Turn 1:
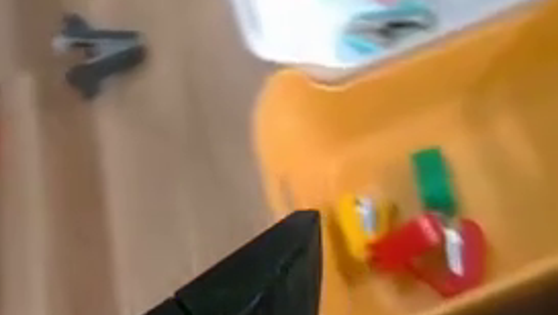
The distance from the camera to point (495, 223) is 34.3 cm.
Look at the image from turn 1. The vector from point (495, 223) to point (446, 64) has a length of 9.2 cm.
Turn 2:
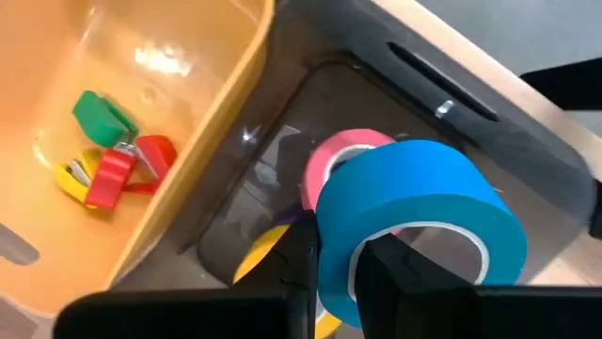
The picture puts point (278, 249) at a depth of 7.4 cm.
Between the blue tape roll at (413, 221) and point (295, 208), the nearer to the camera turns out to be the blue tape roll at (413, 221).
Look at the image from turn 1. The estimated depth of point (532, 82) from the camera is 36.7 cm.
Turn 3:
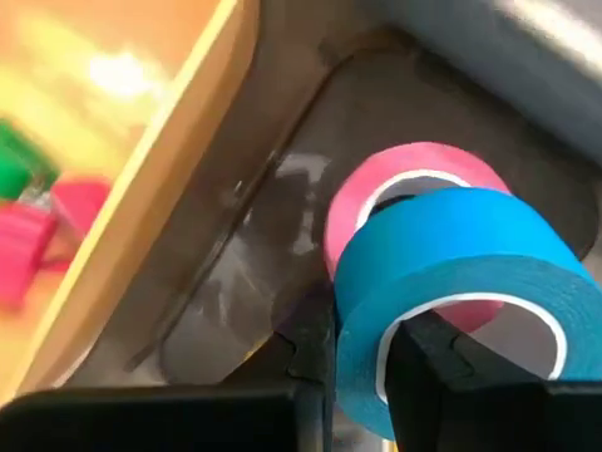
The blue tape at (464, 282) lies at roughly 7.5 cm from the camera.
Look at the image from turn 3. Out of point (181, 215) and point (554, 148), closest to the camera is point (554, 148).
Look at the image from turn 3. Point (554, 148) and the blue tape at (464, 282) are 8.7 cm apart.
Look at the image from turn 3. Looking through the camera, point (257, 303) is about 16.5 cm away.
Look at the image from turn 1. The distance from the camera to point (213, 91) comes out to 45.1 cm.
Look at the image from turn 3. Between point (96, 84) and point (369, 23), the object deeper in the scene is point (96, 84).
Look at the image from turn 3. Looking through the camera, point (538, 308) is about 7.7 cm away.
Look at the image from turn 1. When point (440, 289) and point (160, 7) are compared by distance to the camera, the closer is point (440, 289).
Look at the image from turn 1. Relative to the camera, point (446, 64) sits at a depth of 35.6 cm.
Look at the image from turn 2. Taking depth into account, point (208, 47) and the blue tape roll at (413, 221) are 16.9 cm apart.
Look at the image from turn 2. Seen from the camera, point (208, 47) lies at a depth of 19.1 cm.
